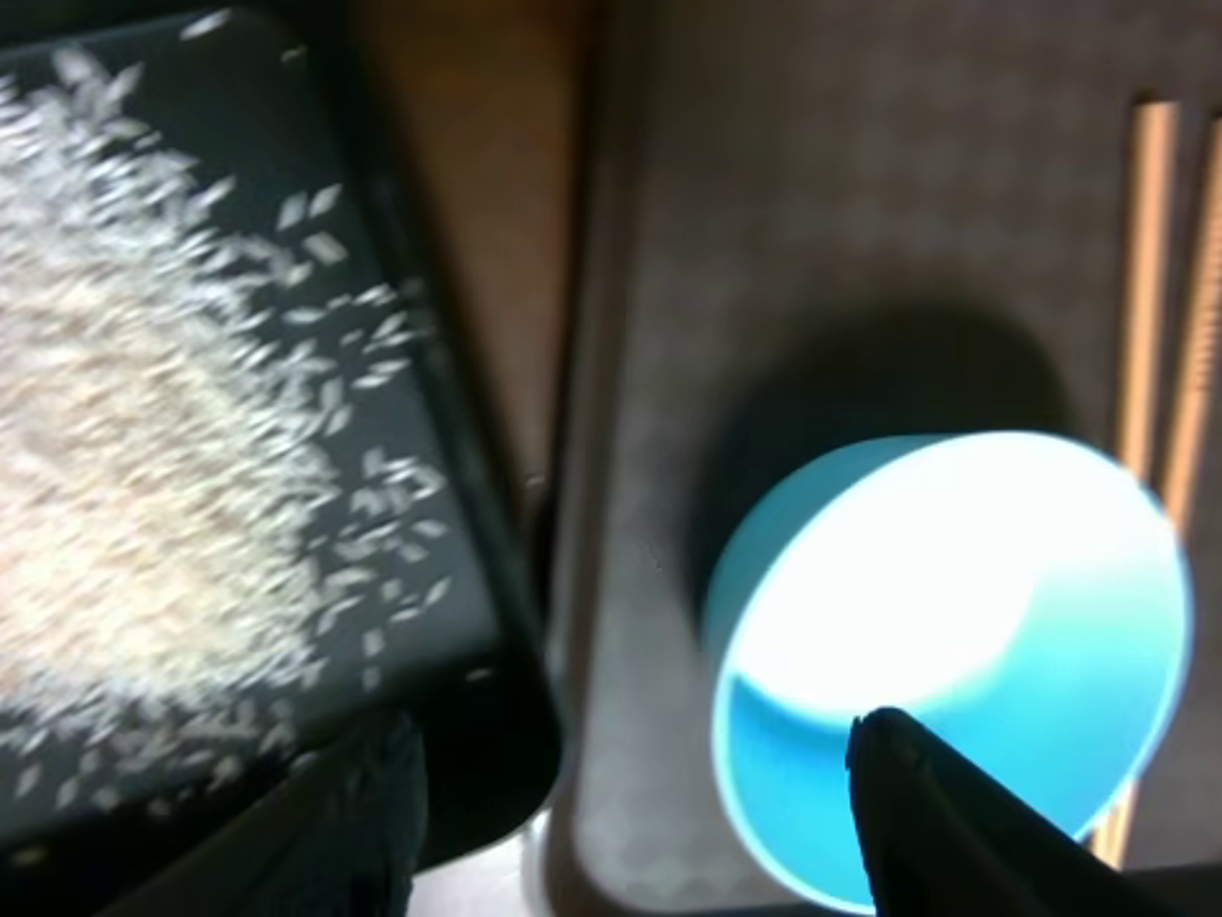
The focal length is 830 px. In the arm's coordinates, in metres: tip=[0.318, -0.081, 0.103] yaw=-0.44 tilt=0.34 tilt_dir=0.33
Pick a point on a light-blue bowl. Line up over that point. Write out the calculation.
Light-blue bowl: at (950, 574)
Spot straight below the gripper: (516, 498)
Gap right in the picture ≈ 0.120 m
Gap up in the picture ≈ -0.027 m
Picture right, in the arm's axes = (cos(yaw), sin(yaw)) = (cos(-0.44), sin(-0.44)) = (0.905, -0.426)
Picture up, in the arm's axes = (-sin(yaw), cos(yaw)) = (0.426, 0.905)
Move = gap right × picture right + gap up × picture up = 0.120 × (0.905, -0.426) + (-0.027) × (0.426, 0.905) = (0.097, -0.076) m
New position = tip + move = (0.318, -0.081) + (0.097, -0.076) = (0.415, -0.157) m
Length of the move = √(0.097² + (-0.076)²) = 0.123 m
Lined up before moving (within 0.02 m)? 0.123 ≥ 0.02, so no
